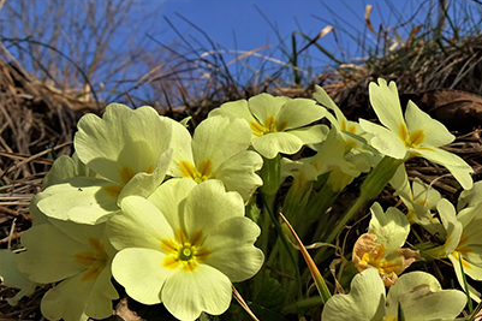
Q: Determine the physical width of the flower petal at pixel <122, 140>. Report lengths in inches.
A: 0.6 inches
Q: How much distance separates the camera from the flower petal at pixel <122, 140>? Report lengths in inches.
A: 5.7 inches
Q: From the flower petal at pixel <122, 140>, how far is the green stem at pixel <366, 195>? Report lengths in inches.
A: 2.3 inches
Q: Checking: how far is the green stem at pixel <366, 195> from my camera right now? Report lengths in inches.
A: 6.4 inches
